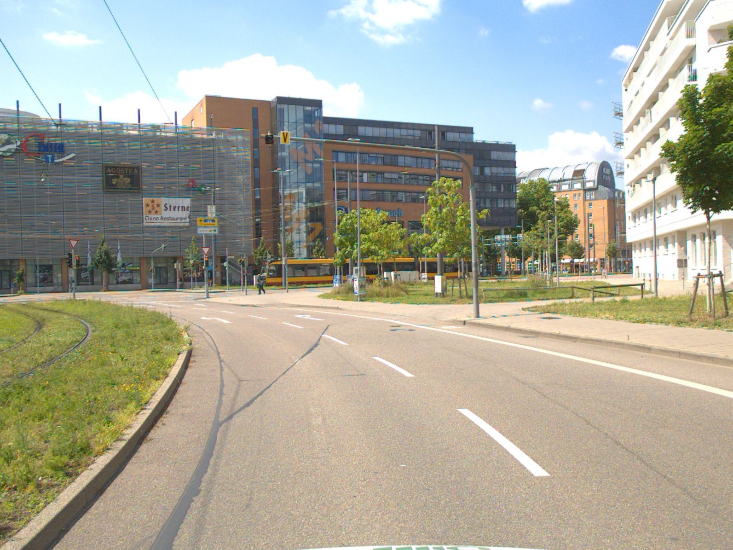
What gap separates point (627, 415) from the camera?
8.12 metres

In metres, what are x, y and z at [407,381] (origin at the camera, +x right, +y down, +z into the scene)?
(0.62, 1.51, 11.05)

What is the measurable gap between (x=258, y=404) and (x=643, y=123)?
6426 centimetres

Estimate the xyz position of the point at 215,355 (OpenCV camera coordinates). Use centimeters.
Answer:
(-315, 158, 1559)

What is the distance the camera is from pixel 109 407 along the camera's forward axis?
8.63 meters

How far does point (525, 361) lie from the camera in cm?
1357

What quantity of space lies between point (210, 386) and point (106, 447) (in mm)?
4624

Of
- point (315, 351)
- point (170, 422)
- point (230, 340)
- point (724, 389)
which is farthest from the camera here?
point (230, 340)

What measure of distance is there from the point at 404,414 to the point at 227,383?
373 centimetres

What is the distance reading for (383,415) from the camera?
8.31 m

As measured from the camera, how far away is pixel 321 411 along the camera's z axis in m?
8.78

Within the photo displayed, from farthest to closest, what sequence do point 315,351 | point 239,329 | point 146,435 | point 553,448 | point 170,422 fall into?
point 239,329 → point 315,351 → point 170,422 → point 146,435 → point 553,448

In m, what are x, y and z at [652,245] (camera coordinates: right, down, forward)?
(27.96, -2.76, 71.77)

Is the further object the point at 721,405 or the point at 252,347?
the point at 252,347

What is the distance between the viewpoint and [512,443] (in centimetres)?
685

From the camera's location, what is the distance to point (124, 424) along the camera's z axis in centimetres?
739

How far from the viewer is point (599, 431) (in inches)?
286

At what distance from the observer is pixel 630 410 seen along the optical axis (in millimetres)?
8343

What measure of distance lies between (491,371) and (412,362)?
204 cm

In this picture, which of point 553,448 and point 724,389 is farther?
point 724,389

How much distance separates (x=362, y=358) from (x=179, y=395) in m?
5.11

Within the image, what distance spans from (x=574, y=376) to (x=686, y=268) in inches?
2048

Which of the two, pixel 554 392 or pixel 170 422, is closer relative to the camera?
pixel 170 422
